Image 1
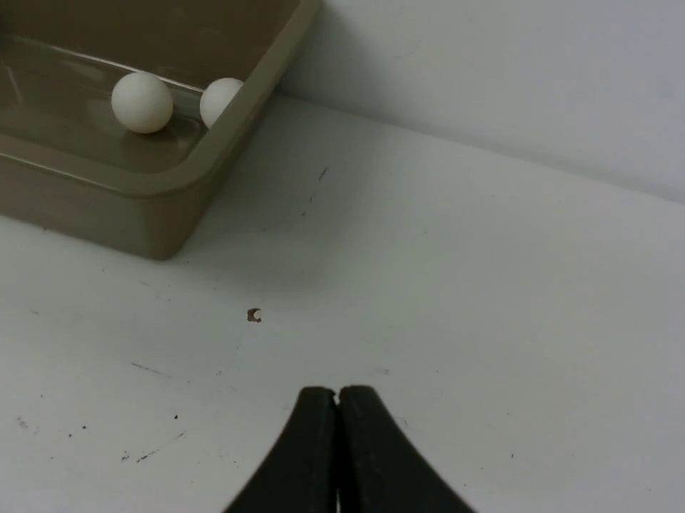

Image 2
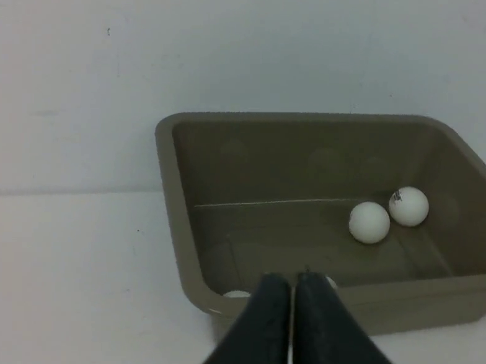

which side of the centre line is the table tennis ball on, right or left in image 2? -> Right
